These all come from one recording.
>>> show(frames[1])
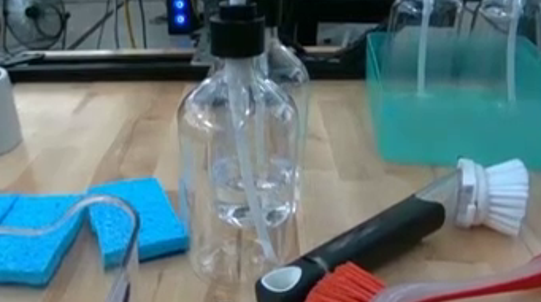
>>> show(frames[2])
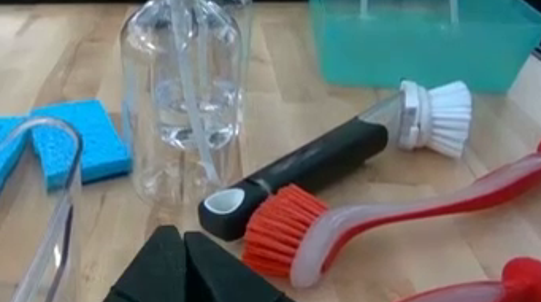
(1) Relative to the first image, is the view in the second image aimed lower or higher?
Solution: Lower.
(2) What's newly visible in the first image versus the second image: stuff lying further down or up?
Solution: Up.
